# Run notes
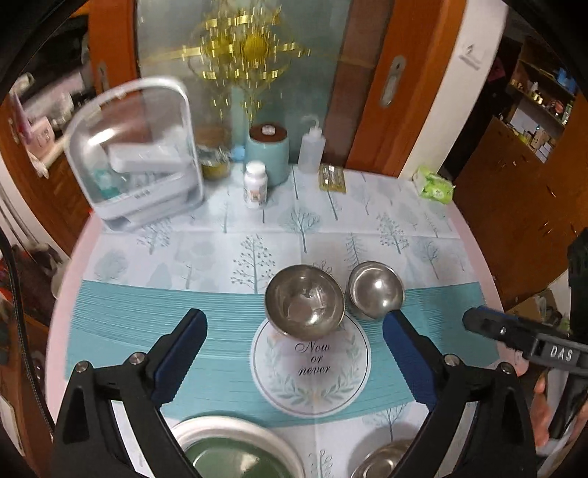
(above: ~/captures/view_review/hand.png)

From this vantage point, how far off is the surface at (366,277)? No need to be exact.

379 millimetres

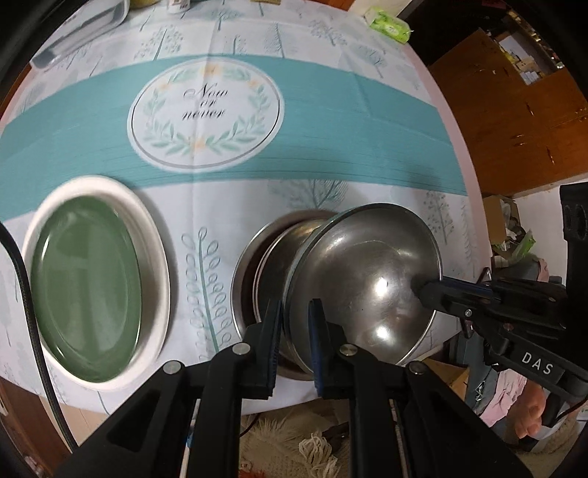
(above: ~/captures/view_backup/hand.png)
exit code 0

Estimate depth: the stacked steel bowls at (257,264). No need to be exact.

167 millimetres

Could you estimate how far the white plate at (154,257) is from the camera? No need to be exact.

177 millimetres

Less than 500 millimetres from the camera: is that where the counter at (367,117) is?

yes

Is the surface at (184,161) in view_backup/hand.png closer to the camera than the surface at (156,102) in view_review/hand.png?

yes

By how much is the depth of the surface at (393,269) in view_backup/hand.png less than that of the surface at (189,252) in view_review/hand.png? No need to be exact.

272 millimetres

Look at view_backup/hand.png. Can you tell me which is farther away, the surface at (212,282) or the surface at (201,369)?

the surface at (212,282)

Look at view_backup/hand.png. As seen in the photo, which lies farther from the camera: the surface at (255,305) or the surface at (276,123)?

the surface at (276,123)

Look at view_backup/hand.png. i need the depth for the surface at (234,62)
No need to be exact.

239 millimetres

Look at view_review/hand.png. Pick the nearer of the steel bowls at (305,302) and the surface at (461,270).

the steel bowls at (305,302)

